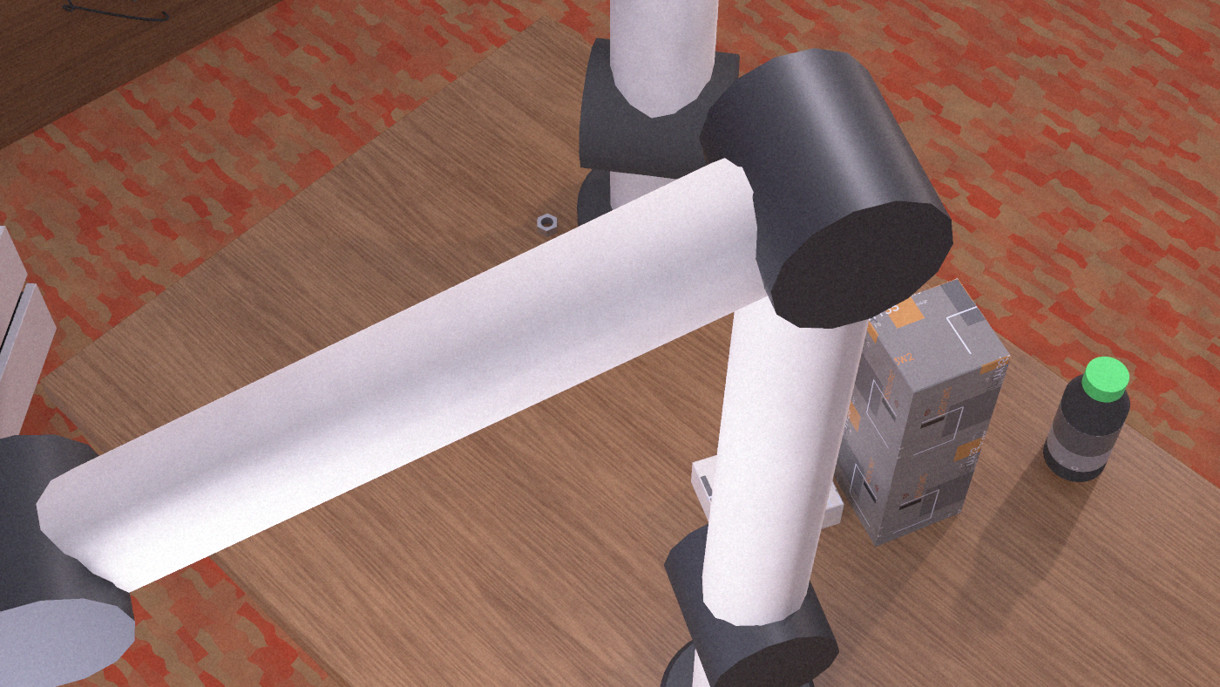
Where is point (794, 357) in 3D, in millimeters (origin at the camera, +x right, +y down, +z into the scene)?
(83, 6, 791)

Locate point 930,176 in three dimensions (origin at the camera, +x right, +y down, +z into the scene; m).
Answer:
(0.443, -0.231, 2.426)

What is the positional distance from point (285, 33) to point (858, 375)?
5.312 ft

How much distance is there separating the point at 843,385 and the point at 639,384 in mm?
537

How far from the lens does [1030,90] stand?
251.7 cm

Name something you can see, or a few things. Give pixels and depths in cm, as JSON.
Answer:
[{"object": "bottle", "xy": [1088, 421], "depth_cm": 124.0}, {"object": "box", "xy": [919, 411], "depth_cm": 112.9}]

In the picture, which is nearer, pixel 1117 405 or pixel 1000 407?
pixel 1117 405

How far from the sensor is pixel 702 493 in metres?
1.275

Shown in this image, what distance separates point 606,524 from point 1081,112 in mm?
1456

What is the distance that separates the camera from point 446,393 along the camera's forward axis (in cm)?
73.9

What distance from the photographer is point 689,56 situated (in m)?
1.238

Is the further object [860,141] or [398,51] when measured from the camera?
[398,51]

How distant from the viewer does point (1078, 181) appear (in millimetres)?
2419

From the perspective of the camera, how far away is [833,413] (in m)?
0.840

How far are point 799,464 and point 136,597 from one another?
1383mm

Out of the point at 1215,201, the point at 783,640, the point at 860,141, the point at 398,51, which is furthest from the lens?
the point at 398,51

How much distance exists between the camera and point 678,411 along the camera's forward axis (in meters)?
1.340

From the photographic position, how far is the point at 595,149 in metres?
1.299
